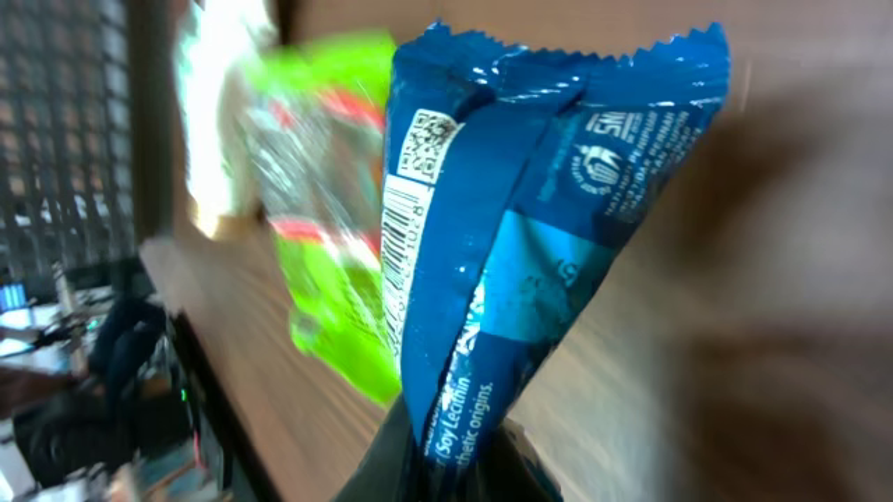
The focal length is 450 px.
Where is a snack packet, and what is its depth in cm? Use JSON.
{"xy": [314, 116], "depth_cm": 20.6}
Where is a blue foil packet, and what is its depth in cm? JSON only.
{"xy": [540, 138], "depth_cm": 5.9}
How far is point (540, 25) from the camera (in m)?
0.167
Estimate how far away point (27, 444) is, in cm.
40.5
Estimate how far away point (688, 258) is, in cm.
13.9
